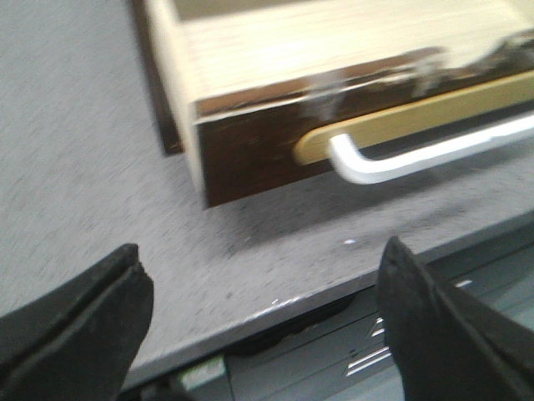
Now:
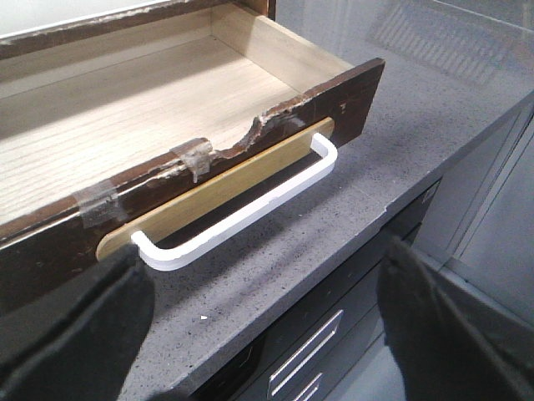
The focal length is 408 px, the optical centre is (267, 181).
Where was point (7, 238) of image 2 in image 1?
[239, 106]
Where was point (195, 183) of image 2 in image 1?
[412, 98]
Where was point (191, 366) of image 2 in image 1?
[330, 282]
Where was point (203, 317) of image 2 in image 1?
[349, 241]
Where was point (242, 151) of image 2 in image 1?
[476, 74]
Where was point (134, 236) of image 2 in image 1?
[335, 138]
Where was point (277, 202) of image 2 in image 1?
[496, 143]
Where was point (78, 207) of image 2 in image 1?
[307, 92]
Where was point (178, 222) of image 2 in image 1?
[378, 137]
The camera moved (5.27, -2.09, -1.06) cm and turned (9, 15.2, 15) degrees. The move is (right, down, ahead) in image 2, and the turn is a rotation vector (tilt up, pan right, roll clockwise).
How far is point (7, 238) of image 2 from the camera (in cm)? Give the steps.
In image 1: (239, 106)
Lens distortion: small
Without the rotation = (239, 106) rotated by (-9, -15.2, -15) degrees = (117, 193)
Shift in x = 117 - 7 = 110 px
Pixels from centre = 117 - 267 = -150 px
Depth = (focal length * move right - pixels from centre * move ahead) / shift = (408 * 5.27 - (-150) * (-1.06)) / 110 = (2150.16 - 159) / 110 = 1991.16 / 110 = 18.1 cm
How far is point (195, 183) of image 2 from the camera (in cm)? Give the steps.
In image 1: (412, 98)
Lens distortion: small
Without the rotation = (412, 98) rotated by (-9, -15.2, -15) degrees = (281, 147)
Shift in x = 281 - 195 = 86 px
Pixels from centre = 281 - 267 = 14 px
Depth = (focal length * move right - pixels from centre * move ahead) / shift = (408 * 5.27 - 14 * (-1.06)) / 86 = (2150.16 - (-14.84)) / 86 = 2165 / 86 = 25.2 cm
